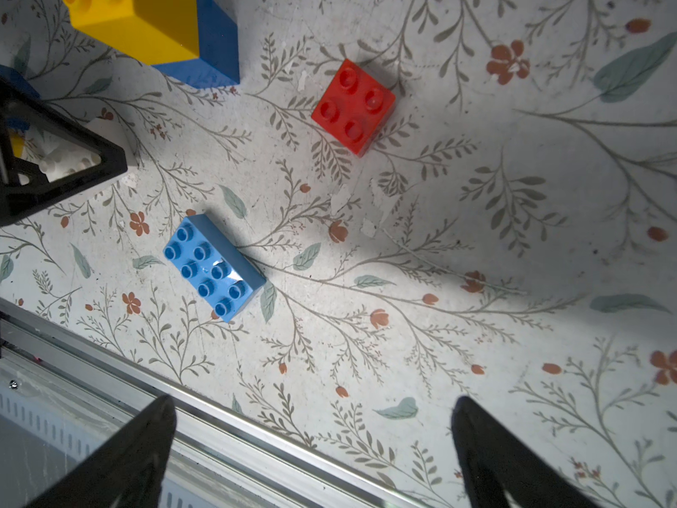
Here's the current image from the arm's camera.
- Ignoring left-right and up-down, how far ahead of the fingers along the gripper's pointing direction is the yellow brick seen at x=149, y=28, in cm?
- about 7.8 centimetres
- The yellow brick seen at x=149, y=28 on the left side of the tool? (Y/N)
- Y
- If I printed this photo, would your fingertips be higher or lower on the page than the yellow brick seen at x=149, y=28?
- lower
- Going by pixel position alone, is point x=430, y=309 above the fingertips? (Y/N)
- Y
